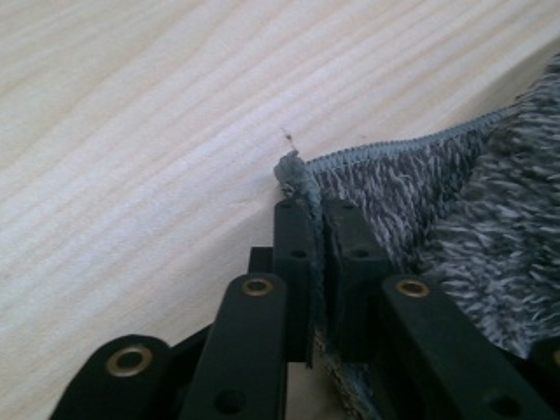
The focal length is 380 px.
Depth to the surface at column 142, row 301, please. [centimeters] 10.8
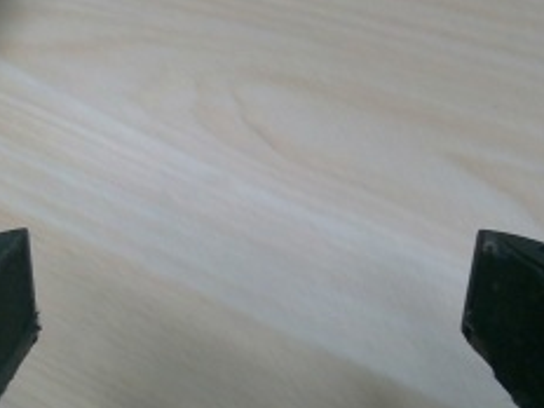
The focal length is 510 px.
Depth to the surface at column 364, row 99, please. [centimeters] 16.8
